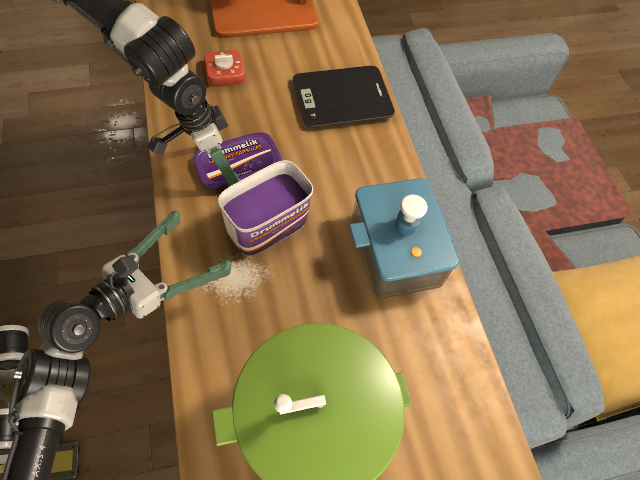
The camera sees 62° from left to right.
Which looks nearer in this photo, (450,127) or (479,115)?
(450,127)

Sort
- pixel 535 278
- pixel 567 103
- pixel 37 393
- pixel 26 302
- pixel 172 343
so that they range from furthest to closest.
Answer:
pixel 567 103
pixel 26 302
pixel 535 278
pixel 172 343
pixel 37 393

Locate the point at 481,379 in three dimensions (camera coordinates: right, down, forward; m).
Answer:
(0.295, 0.255, 0.982)

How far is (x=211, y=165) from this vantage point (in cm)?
115.2

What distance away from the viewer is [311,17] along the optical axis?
1405 millimetres

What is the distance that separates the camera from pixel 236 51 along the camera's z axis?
1.308 m

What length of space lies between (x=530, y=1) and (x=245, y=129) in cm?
243.6

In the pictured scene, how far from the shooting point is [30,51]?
2.522 meters

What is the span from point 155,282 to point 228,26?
1.018 m

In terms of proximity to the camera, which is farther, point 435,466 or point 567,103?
point 567,103

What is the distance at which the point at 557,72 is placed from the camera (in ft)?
6.491

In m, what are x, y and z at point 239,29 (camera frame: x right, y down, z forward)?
(-0.204, -0.534, 1.364)

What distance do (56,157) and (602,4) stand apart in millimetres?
2946

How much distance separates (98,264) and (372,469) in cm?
157.3

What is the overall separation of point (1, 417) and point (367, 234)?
93.8 cm

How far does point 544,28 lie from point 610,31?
36.7 centimetres

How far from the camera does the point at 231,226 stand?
1008 millimetres

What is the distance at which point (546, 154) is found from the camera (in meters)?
1.862

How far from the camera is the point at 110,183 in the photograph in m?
2.196

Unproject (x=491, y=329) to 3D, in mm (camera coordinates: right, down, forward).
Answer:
(377, 197, 1182)

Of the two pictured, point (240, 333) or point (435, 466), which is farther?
point (240, 333)

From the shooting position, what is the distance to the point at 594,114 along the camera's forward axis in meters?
2.580

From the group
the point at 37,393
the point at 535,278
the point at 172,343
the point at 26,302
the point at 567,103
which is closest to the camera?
the point at 37,393
